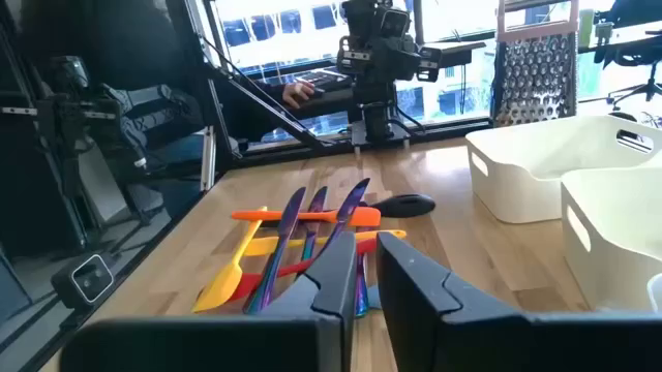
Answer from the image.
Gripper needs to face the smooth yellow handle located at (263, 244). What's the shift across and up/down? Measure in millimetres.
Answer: left: 98, down: 148
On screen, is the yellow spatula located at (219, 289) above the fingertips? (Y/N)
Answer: N
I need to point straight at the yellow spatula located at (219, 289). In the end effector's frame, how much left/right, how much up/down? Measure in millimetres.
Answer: left: 121, down: 147
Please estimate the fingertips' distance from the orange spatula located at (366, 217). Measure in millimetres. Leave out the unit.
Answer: 294
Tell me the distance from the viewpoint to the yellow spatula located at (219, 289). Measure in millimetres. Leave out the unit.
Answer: 314
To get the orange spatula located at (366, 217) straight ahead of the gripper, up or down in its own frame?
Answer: down
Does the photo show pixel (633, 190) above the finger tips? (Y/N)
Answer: Y
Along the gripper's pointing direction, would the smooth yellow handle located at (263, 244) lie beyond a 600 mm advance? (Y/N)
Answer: N
